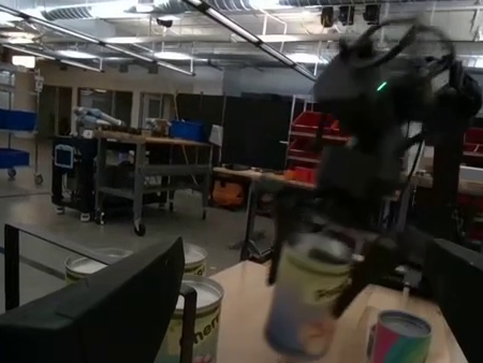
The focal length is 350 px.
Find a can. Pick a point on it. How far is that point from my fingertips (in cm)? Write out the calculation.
Where the fingertips would meet: at (313, 257), depth ≈ 11.0 cm
Can: at (316, 261), depth ≈ 29.7 cm
Forward = object depth - fingertip depth = 29.7 - 11.0 = 18.7 cm
Right of the fingertips ≈ 2.0 cm
Down from the fingertips ≈ 3.6 cm
Straight-line distance = √(forward² + right² + down²) = √(18.7² + 2.0² + 3.6²) = 19.1 cm
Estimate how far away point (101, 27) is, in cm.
477.1
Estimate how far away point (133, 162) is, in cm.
359.2
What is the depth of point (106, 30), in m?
4.774
